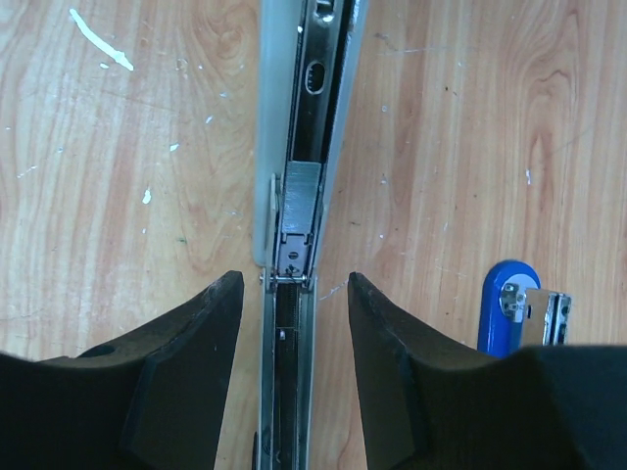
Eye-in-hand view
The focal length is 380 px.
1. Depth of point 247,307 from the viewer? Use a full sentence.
Point 247,307 sits 7.4 inches from the camera.
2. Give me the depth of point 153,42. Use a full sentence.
Looking through the camera, point 153,42 is about 6.9 inches away.
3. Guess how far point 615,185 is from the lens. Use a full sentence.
Point 615,185 has a depth from the camera of 10.0 inches.
